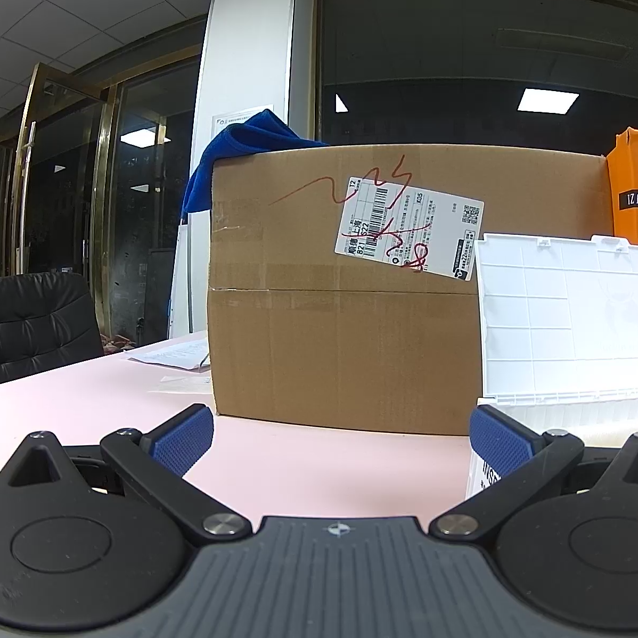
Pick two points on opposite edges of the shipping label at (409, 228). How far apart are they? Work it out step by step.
True size ≈ 7.5 cm
Edges: (401, 266), (418, 188)
Size in pixels = sqrt((418 - 401)^2 + (266 - 188)^2) = 80 px
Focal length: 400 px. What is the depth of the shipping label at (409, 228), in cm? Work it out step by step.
Depth = focal length * true size / size in pixels = 400 * 7.5 / 80 = 37.5 cm
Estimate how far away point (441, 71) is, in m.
2.93
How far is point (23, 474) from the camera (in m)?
0.07
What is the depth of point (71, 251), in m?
2.55
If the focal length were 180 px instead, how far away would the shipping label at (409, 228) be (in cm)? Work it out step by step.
Depth = focal length * true size / size in pixels = 180 * 7.5 / 80 = 16.9 cm
